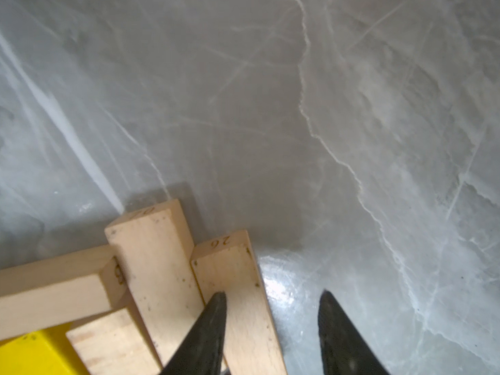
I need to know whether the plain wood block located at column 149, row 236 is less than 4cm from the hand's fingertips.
No

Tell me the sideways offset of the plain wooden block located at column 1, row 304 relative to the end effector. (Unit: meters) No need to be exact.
About 0.09m left.

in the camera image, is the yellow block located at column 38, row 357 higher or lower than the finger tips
In the camera image, the yellow block located at column 38, row 357 appears lower than the finger tips.

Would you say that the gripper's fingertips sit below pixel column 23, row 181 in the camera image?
Yes.

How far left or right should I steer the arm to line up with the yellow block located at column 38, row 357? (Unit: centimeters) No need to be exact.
9cm left or so.

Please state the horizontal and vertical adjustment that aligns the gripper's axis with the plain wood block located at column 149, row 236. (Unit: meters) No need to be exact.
Shift 0.05m left and 0.03m up.

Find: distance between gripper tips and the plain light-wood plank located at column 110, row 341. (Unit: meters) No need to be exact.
Something like 0.07m.

